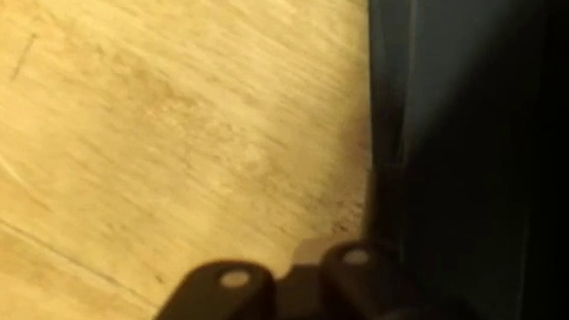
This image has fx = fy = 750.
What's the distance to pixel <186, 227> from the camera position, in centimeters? 25.4 centimeters
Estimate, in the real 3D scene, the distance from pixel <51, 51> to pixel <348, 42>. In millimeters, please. 89 millimeters
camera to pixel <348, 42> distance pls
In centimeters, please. 22.2 centimeters
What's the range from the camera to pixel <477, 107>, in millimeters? 139 millimeters
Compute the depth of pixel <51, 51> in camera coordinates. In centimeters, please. 23.9 centimeters
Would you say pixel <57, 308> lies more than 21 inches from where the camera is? no
